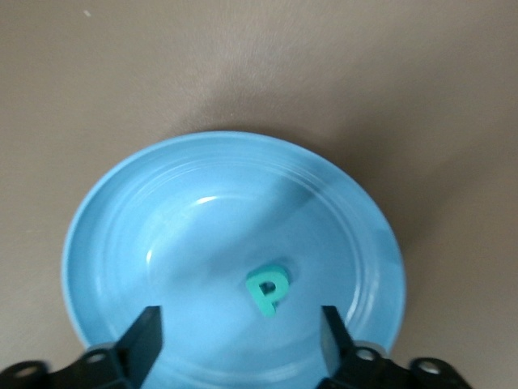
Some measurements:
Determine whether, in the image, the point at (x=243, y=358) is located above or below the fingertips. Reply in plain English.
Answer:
In the image, the point at (x=243, y=358) is below the fingertips.
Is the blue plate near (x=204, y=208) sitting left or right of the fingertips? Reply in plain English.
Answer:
For the blue plate, it's left.
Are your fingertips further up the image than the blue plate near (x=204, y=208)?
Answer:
Nope.
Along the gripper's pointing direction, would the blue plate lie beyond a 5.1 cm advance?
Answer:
Nope
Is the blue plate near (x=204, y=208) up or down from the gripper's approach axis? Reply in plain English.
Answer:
Go up.
